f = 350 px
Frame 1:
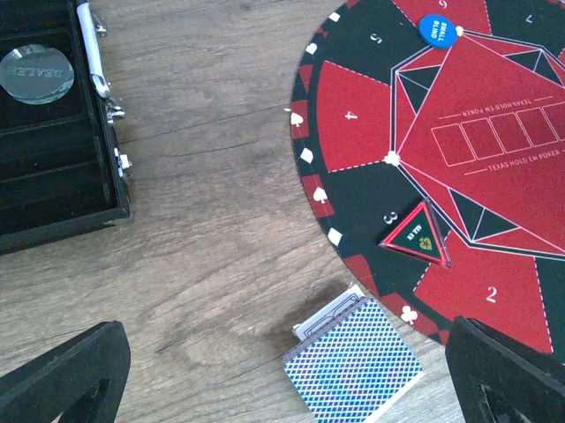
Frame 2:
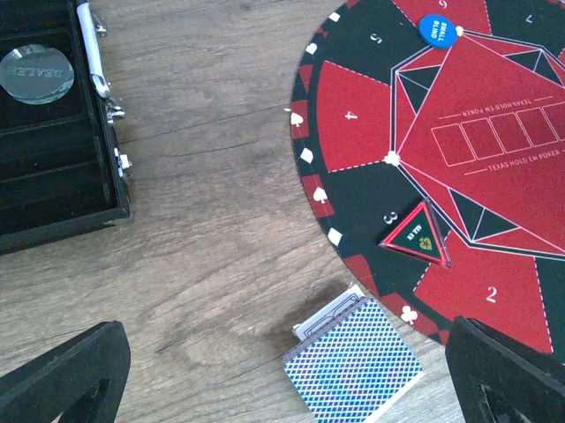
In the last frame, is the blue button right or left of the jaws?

Right.

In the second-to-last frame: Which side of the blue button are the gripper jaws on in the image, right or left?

Left.

